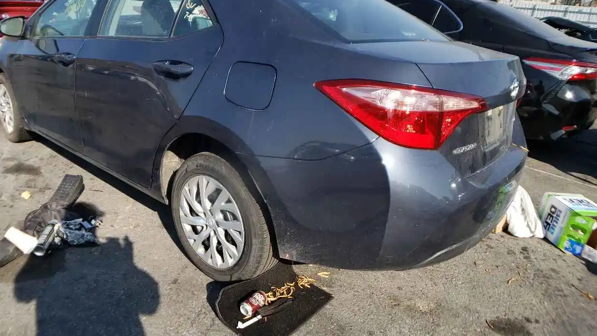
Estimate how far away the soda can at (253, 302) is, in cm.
238.1
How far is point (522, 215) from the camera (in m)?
3.326
